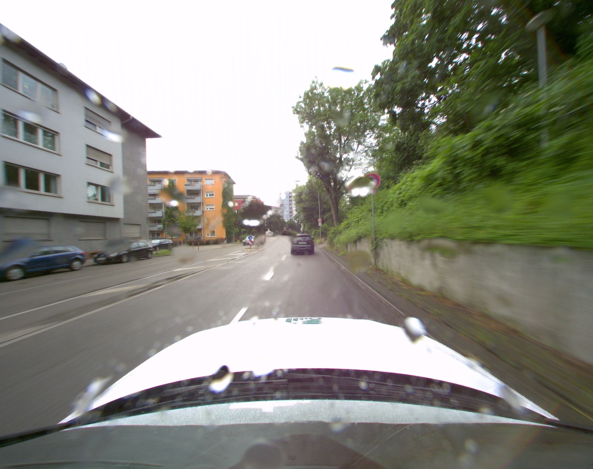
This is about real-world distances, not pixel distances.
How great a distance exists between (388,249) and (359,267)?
1.75 meters

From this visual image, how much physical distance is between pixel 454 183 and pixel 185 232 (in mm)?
40834

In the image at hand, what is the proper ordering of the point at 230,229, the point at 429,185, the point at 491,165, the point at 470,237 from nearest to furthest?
the point at 470,237
the point at 491,165
the point at 429,185
the point at 230,229

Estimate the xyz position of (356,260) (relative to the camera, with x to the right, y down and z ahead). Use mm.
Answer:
(2589, 1245, 10275)

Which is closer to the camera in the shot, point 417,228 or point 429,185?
point 417,228

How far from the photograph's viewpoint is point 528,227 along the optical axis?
2853mm

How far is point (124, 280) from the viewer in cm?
781

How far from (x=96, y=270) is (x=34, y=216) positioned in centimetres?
794

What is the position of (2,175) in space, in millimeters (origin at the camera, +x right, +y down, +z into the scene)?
(-16680, -3173, 12427)

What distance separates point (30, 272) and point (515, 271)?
1666 cm

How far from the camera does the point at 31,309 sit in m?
4.73

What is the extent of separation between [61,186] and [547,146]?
24151mm

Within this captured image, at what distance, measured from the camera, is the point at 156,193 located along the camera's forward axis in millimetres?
45355

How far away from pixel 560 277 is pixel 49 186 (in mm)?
26758

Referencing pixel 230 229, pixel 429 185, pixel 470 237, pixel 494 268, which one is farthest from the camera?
pixel 230 229

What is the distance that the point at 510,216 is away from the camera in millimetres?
3172

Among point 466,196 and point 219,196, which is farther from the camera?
point 219,196

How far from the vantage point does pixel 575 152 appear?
3648 millimetres

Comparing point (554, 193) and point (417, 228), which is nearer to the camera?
point (554, 193)

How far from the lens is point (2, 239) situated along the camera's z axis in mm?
12643

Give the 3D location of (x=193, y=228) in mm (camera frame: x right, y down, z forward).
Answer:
(-18597, -795, 38545)

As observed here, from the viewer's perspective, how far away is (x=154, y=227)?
148ft

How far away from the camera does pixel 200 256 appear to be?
1681 centimetres
